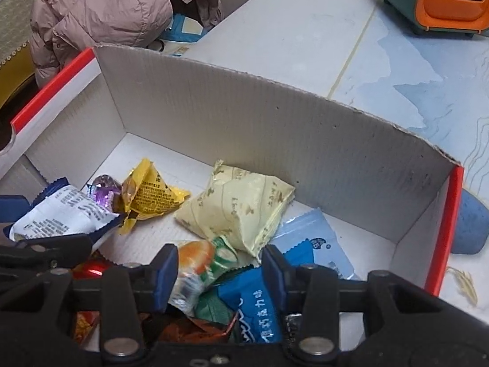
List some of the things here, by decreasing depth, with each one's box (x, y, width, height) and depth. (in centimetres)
1. yellow wrapped candy: [120, 158, 70, 76], 23.9 cm
2. purple wrapped candy: [89, 175, 33, 38], 23.7 cm
3. blue snack packet: [270, 209, 89, 71], 23.1 cm
4. cream snack packet: [176, 160, 118, 102], 21.3 cm
5. blue snack packet: [217, 241, 97, 102], 18.1 cm

